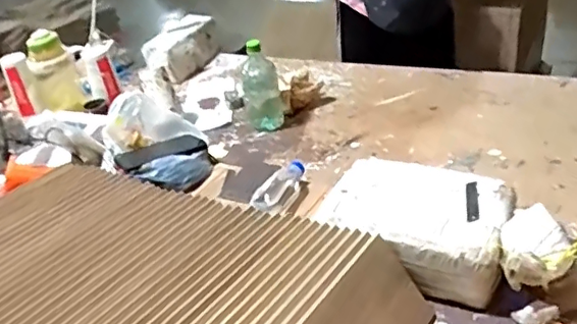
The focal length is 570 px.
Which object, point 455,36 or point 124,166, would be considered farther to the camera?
point 455,36

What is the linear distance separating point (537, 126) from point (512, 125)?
5.1 cm

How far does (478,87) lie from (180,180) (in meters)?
0.722

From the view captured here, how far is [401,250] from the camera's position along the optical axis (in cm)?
80.7

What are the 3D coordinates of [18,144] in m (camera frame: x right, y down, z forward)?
(-0.659, -0.044, 1.403)

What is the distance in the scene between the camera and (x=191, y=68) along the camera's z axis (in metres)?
1.639

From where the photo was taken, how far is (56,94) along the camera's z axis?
1.720 meters

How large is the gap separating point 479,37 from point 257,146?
3.735 feet

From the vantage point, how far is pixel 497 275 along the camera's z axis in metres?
0.772

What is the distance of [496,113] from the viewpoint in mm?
1240

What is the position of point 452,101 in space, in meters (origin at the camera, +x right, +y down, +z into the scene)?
(0.369, -0.137, 1.293)

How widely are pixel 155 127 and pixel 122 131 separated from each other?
129mm

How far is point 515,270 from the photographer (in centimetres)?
74.8

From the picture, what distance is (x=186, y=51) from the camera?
63.60 inches

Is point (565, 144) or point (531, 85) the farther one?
point (531, 85)

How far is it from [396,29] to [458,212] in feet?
3.877

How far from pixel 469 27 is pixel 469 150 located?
39.69 inches

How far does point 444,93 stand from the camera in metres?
1.327

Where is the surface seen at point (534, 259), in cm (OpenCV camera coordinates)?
(31.2, 12.3, 72.6)

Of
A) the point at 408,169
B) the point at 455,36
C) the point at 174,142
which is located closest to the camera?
the point at 408,169

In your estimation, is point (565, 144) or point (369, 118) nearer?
point (565, 144)

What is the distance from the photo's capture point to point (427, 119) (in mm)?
1250

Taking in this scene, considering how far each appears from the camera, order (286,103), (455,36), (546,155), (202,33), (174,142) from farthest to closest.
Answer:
1. (455,36)
2. (202,33)
3. (286,103)
4. (174,142)
5. (546,155)
